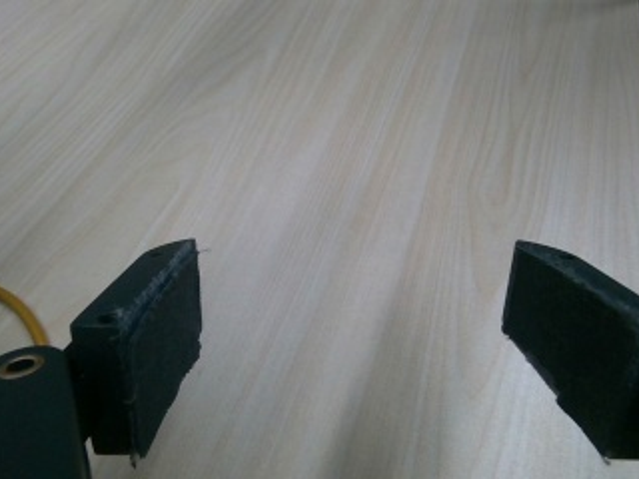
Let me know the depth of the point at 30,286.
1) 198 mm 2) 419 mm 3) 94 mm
1
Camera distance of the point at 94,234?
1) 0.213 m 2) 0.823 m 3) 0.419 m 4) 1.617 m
1
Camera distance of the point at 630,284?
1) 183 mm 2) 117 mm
1
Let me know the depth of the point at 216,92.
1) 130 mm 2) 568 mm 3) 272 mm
3
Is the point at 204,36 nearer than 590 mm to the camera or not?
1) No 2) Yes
2
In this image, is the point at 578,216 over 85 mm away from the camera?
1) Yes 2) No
1
